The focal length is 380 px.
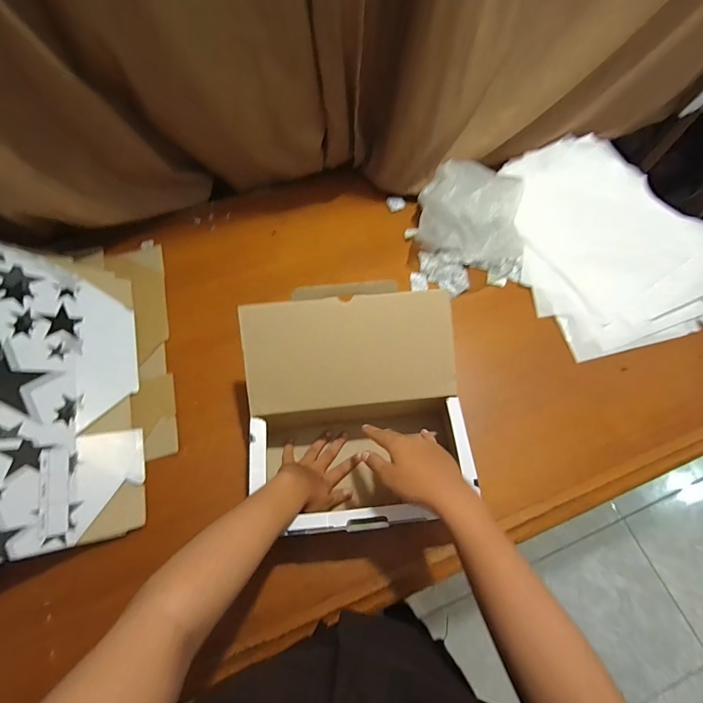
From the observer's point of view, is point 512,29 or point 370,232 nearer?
point 512,29

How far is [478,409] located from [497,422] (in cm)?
3.5

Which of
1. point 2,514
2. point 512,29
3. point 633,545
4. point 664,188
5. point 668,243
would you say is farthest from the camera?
point 664,188

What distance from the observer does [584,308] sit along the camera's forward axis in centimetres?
67.5

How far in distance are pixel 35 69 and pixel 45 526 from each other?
577 millimetres

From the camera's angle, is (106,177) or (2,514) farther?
(106,177)

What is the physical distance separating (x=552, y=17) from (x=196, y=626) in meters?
0.893

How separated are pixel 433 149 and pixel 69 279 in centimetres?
67.9

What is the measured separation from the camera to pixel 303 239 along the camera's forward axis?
0.761 m

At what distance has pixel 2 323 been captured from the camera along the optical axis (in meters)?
0.541

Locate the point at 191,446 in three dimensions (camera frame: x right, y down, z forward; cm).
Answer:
(-25.0, 14.8, 58.6)

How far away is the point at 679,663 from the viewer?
42.17 inches

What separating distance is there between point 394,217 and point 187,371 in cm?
49.8

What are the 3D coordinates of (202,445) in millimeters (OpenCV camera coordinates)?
(-233, 147, 588)

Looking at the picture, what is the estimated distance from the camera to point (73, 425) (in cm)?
54.6

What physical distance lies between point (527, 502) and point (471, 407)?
0.514 feet

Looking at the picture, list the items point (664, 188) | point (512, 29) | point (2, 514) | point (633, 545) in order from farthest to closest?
1. point (664, 188)
2. point (633, 545)
3. point (512, 29)
4. point (2, 514)

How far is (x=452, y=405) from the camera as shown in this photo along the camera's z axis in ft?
1.646

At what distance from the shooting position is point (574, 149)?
799 mm

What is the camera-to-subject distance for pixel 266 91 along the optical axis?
0.577 m

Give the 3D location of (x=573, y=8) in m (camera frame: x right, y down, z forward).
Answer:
(0.344, -0.530, 0.581)

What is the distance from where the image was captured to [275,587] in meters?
0.499
